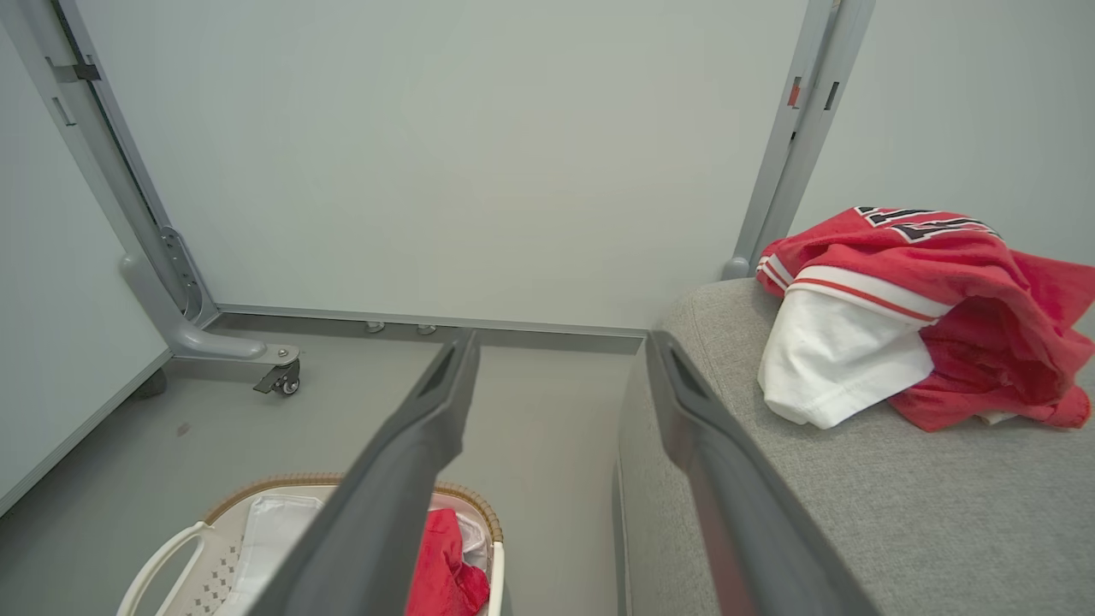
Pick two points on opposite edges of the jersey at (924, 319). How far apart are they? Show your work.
True size ≈ 13.9 cm
Opposite edges: (923, 429), (927, 210)
Apparent size = √((927 − 923)² + (429 − 210)²) = 219 px
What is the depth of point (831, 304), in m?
0.250
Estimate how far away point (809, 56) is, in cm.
52.8
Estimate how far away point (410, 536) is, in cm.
7.0
